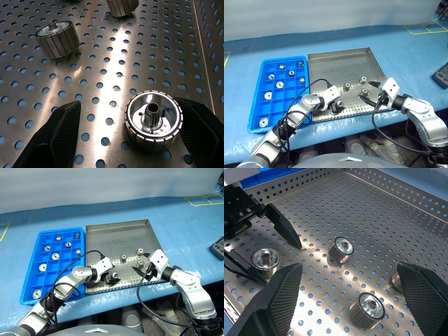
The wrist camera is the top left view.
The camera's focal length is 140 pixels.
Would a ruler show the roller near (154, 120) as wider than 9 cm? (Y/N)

N

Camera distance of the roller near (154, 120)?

8.8 cm from the camera.

